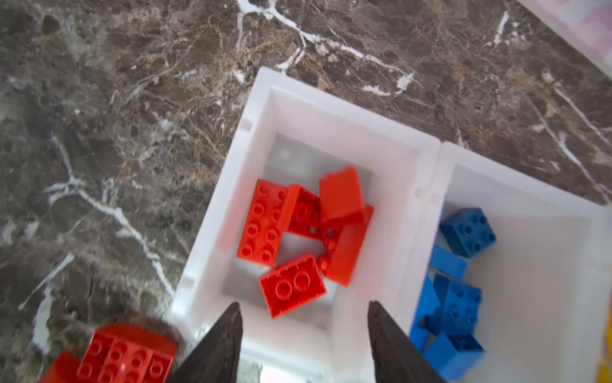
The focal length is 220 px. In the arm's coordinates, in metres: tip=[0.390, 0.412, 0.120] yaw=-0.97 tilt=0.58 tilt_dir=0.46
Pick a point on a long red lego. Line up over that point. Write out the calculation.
Long red lego: pixel (292, 285)
Spot straight below the gripper: (295, 268)
Gap right in the picture ≈ -0.002 m
Gap up in the picture ≈ -0.012 m
Picture right, in the arm's axes = (cos(yaw), sin(yaw)) = (cos(-0.97), sin(-0.97)) = (0.565, -0.825)
Picture up, in the arm's axes = (-sin(yaw), cos(yaw)) = (0.825, 0.565)
Move = gap right × picture right + gap up × picture up = -0.002 × (0.565, -0.825) + (-0.012) × (0.825, 0.565) = (-0.011, -0.005) m
Goal = tip + move = (0.390, 0.412) + (-0.011, -0.005) = (0.379, 0.407) m
Length of the move = √((-0.011)² + (-0.005)²) = 0.012 m
Lined up to begin with (within 0.02 m)? 0.012 < 0.02, so yes
